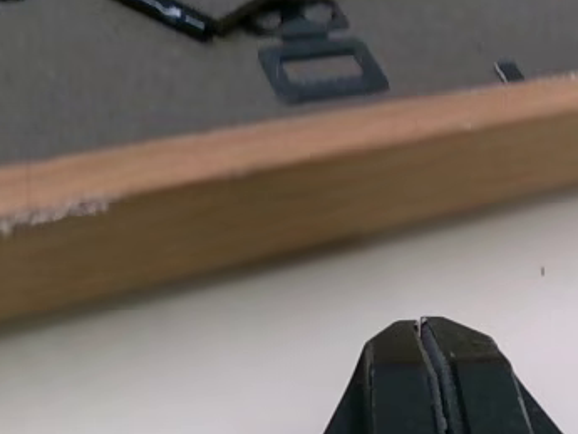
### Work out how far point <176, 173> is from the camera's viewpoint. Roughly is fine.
115 millimetres

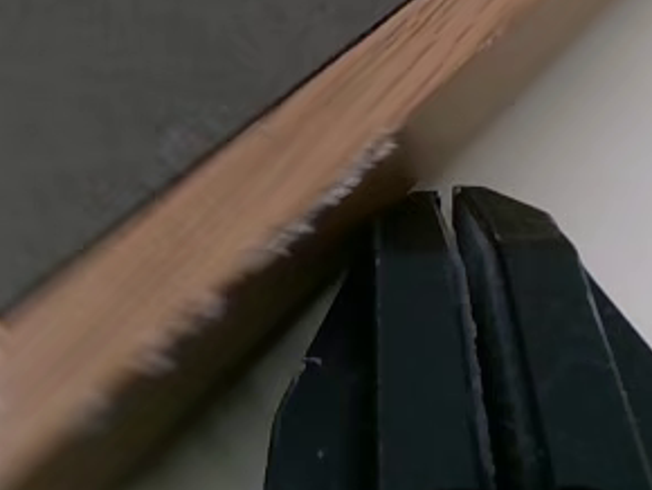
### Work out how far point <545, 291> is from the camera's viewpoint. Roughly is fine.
70 millimetres

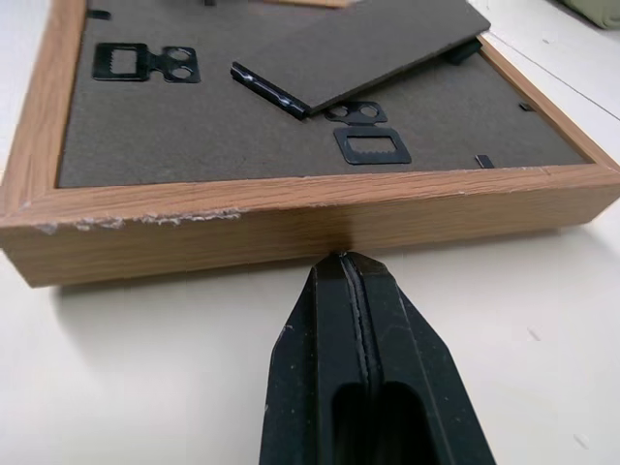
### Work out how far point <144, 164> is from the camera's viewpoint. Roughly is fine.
89 millimetres

